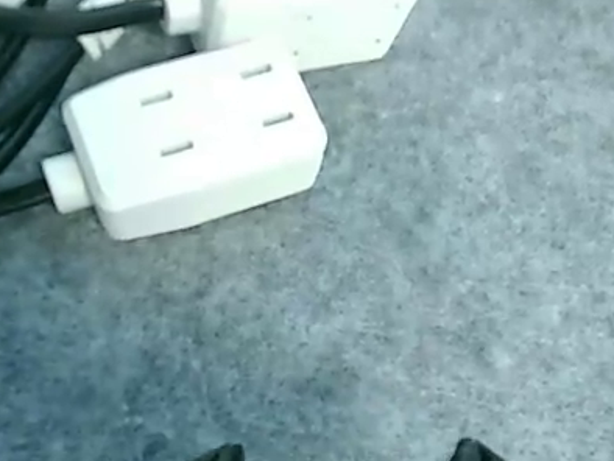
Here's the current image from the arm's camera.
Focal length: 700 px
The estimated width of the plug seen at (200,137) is 1.3 inches.
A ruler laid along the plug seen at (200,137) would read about 2.2 inches.
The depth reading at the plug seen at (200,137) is 5.6 inches.
